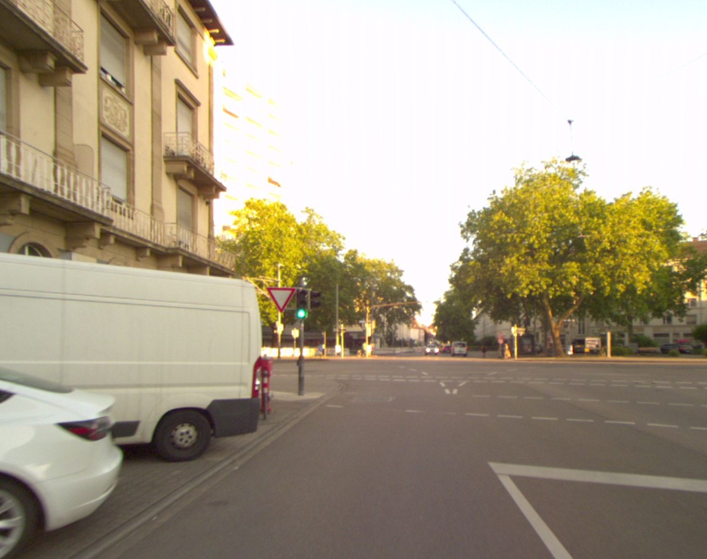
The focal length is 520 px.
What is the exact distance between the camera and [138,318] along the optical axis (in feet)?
20.9

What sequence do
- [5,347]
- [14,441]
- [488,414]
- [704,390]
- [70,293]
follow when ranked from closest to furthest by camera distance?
[14,441] → [5,347] → [70,293] → [488,414] → [704,390]

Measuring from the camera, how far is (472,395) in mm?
15361

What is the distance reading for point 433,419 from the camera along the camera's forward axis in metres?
10.8

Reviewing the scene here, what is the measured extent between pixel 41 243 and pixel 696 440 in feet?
48.2

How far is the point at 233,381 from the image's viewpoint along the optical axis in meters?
6.90

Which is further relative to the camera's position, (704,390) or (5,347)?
(704,390)

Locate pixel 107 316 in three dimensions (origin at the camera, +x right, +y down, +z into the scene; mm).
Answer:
(-2725, 447, 6187)

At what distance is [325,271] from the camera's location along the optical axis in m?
68.0

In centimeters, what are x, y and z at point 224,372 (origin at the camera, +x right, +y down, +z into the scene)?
(-162, 122, 685)

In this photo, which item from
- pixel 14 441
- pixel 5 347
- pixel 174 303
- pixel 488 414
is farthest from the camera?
pixel 488 414

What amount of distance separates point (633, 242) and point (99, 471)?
48.9 m

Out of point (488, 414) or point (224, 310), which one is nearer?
point (224, 310)

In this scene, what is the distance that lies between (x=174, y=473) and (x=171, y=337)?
5.47ft

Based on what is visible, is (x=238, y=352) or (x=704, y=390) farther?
(x=704, y=390)

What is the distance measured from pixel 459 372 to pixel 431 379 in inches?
178

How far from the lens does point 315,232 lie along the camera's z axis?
7270 cm

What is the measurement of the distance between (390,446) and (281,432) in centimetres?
241

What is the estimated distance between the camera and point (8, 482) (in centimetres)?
350

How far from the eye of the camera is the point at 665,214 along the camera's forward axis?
4760 centimetres

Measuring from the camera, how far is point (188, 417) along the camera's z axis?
6568 millimetres

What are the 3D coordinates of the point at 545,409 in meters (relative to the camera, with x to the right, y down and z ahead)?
(4.62, 3.08, 11.82)

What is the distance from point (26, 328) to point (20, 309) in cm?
20
